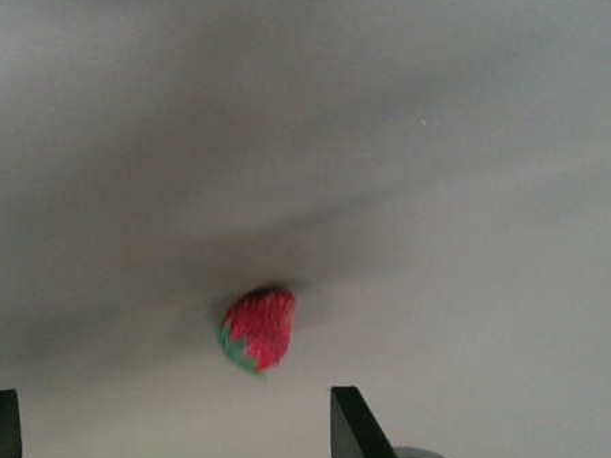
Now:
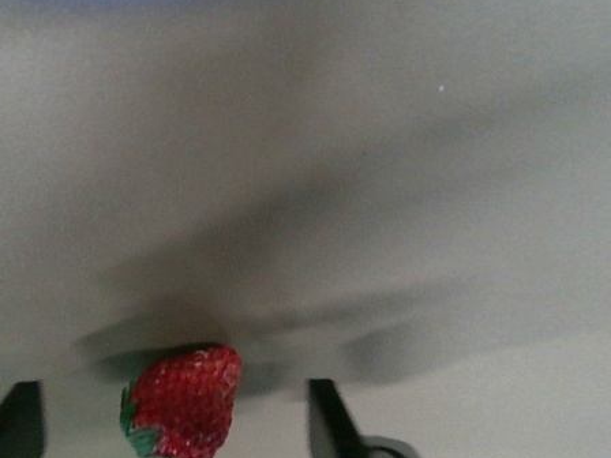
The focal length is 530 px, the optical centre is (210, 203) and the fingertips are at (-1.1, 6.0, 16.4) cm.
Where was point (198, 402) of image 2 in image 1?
[269, 325]
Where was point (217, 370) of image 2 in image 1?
[280, 304]
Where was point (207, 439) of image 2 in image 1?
[276, 348]
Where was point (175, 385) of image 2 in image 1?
[253, 314]
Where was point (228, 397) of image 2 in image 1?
[288, 321]
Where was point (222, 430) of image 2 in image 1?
[286, 342]
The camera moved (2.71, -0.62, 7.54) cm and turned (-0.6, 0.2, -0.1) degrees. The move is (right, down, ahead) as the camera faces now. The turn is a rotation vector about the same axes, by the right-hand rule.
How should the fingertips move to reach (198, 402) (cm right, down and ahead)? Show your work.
Same point in image 1: (269, 325)
Lens distortion: small
Corrected for the turn = (269, 325) rotated by (0.6, -0.2, 0.1) degrees = (267, 319)
Disparity in y = 319 - 402 = -83 px
Pixels from centre = 319 - 203 = 116 px
Depth = (focal length * move down - pixels from centre * move ahead) / disparity = (530 * (-0.62) - 116 * 7.54) / (-83) = (-328.6 - 874.64) / (-83) = -1203.24 / (-83) = 14.5 cm
Right of the camera = (x - centre x) * depth / focal length = (198 - 210) * 14.5 / 530 = -0.3 cm
Down from the camera = (y - centre y) * depth / focal length = (402 - 203) * 14.5 / 530 = 5.4 cm
From the fingertips = (right, down, depth) - fingertips = (-0.3, 5.4, 14.5) - (-1.1, 6.0, 16.4) = (0.8, -0.6, -1.9) cm
Would the fingertips close on that exact spot? yes
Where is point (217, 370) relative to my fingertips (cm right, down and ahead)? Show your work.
Same point in image 1: (280, 304)
Lens distortion: small
Corrected for the turn = (280, 304) rotated by (0.6, -0.2, 0.1) degrees = (278, 298)
Disparity in y = 298 - 370 = -72 px
Pixels from centre = 298 - 203 = 95 px
Depth = (focal length * move down - pixels from centre * move ahead) / disparity = (530 * (-0.62) - 95 * 7.54) / (-72) = (-328.6 - 716.3) / (-72) = -1044.9 / (-72) = 14.5 cm
Right of the camera = (x - centre x) * depth / focal length = (217 - 210) * 14.5 / 530 = 0.2 cm
Down from the camera = (y - centre y) * depth / focal length = (370 - 203) * 14.5 / 530 = 4.6 cm
From the fingertips = (right, down, depth) - fingertips = (0.2, 4.6, 14.5) - (-1.1, 6.0, 16.4) = (1.3, -1.4, -1.9) cm
Would the fingertips close on that exact spot? maybe
